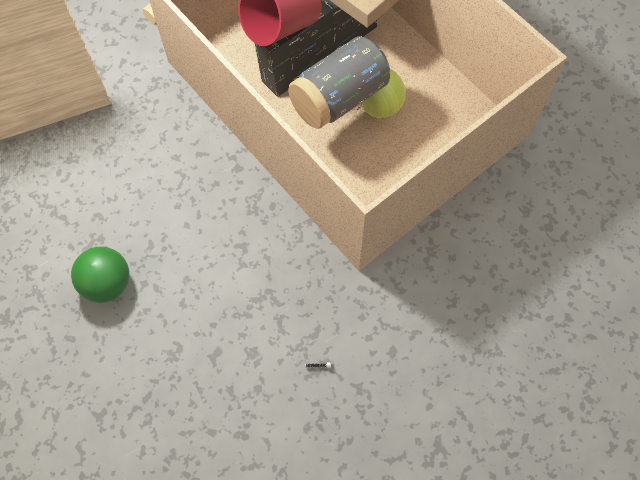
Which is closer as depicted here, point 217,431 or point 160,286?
point 217,431

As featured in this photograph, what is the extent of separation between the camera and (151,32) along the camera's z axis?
111.2 centimetres

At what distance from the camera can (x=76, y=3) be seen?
1132 mm

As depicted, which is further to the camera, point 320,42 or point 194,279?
point 320,42

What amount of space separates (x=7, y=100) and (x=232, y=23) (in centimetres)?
32.3

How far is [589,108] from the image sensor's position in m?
1.060

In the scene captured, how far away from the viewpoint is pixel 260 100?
87.0 cm

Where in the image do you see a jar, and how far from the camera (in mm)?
(340, 82), 920 mm

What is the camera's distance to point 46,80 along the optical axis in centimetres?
97.5

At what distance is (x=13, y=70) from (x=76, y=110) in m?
0.122

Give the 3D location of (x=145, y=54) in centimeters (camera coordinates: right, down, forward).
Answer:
(-24.1, -25.7, 109.8)

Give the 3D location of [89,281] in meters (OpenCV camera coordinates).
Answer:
(-0.263, 0.047, 0.907)

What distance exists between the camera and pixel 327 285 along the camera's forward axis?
0.968 meters

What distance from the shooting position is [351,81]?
0.926 m

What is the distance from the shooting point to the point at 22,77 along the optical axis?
3.131 ft

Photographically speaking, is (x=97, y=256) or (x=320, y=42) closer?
(x=97, y=256)

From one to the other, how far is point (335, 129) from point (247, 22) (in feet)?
0.600

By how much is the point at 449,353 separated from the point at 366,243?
6.55 inches
